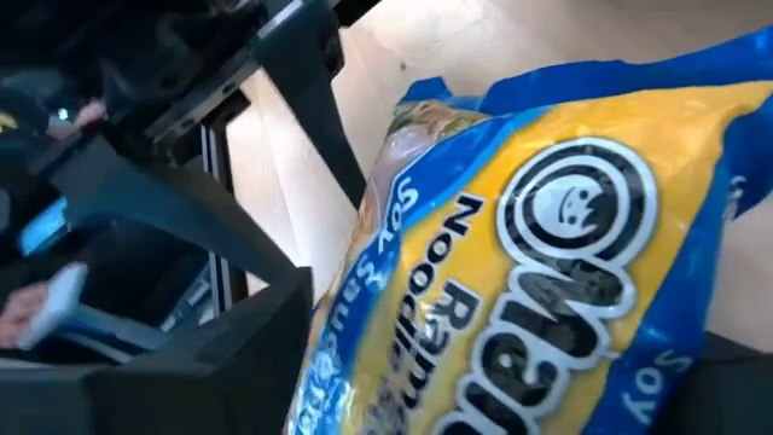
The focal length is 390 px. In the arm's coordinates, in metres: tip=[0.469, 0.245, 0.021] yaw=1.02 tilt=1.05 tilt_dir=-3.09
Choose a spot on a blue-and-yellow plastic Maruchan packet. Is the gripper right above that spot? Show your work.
Blue-and-yellow plastic Maruchan packet: at (573, 140)
Where the gripper would land: (467, 298)
Error right in the image ~ 0.053 m
Error up in the image ~ 0.009 m
Image right, in the arm's axes = (cos(yaw), sin(yaw)) = (cos(1.02), sin(1.02)) = (0.523, 0.852)
Image up, in the arm's axes = (-sin(yaw), cos(yaw)) = (-0.852, 0.523)
Move = error right * image right + error up * image up = 0.053 * (0.523, 0.852) + 0.009 * (-0.852, 0.523) = (0.020, 0.050) m
Target = tip + move = (0.469, 0.245) + (0.020, 0.050) = (0.489, 0.295) m
Length of the move = sqrt(0.020**2 + 0.050**2) = 0.054 m
Lined up (within 0.02 m)? 0.054 >= 0.02, so no
